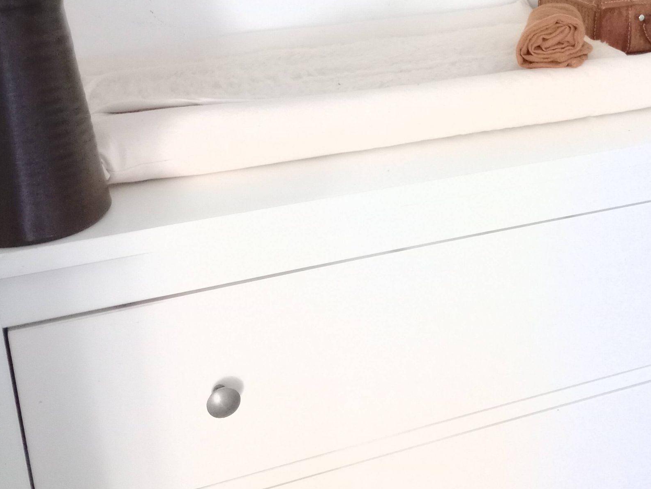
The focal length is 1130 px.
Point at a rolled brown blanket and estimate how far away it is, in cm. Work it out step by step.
Position in the image: (552, 38)
Endpoints: (515, 54), (583, 25)
Size in pixels = √((583 - 515)² + (54 - 25)²) = 74 px
Actual size ≈ 9.4 cm
Distance = focal length · actual size / size in pixels = 1130 · 9.4 / 74 = 143.5 cm
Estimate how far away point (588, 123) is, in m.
1.416
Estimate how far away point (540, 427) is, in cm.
142.2
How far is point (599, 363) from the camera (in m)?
1.429
